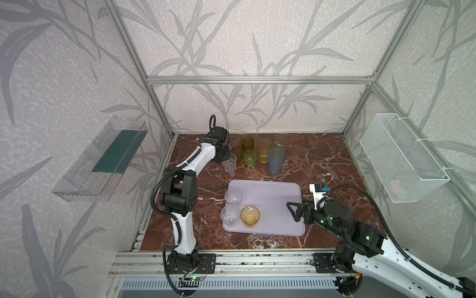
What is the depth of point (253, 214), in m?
0.861
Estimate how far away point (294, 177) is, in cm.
102.4
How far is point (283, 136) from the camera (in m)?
1.229
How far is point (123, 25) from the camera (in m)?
0.776
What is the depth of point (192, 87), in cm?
101.8
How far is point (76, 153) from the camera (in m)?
0.604
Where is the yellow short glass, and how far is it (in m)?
(250, 214), 0.869 m
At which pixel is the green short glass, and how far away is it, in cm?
(250, 155), 107.2 cm
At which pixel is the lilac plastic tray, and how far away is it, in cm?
(271, 198), 96.7 cm
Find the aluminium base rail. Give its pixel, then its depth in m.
(125, 263), 0.766 m
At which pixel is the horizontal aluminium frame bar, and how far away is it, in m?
(358, 80), 0.969 m
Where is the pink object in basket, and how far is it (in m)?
(396, 185), 0.768 m
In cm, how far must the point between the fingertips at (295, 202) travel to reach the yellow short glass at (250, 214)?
24.6
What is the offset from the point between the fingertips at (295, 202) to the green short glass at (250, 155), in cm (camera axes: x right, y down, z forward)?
-18.1, -17.4, 33.6
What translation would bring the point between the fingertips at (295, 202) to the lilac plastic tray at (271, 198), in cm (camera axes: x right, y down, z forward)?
-6.8, 4.9, 23.1
